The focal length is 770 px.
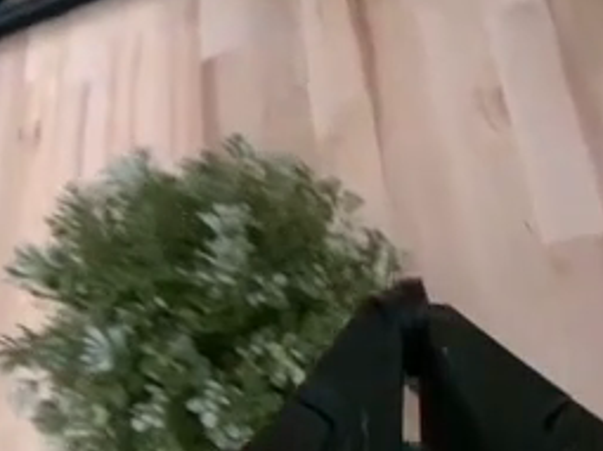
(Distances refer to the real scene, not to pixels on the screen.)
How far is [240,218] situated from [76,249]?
6.9 cm

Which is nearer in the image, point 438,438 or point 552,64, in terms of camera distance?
point 438,438

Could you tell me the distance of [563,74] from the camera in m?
0.51

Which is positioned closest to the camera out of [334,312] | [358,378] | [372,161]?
[358,378]

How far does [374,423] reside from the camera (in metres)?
0.07

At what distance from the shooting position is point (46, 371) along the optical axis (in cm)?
31.5

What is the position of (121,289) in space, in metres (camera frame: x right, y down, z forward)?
(-0.072, 0.026, 0.315)

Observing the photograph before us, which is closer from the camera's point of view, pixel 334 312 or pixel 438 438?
pixel 438 438

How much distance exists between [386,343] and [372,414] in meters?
0.02

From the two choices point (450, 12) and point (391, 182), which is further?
point (450, 12)

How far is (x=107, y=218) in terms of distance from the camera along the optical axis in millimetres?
326

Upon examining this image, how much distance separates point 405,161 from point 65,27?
0.39 m

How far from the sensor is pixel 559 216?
0.47 metres

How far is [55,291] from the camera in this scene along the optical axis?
1.070ft

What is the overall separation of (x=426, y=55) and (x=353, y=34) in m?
0.07

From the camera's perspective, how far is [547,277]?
0.46 m

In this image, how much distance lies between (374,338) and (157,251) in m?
0.23

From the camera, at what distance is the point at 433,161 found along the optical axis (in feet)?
1.71

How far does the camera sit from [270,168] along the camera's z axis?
367 millimetres

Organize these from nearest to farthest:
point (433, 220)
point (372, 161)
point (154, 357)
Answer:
point (154, 357), point (433, 220), point (372, 161)

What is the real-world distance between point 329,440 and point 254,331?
251 mm

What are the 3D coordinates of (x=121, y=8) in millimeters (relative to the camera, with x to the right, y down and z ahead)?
(-166, -202, 716)

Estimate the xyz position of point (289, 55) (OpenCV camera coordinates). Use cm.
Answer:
(-0.9, -13.6, 61.2)
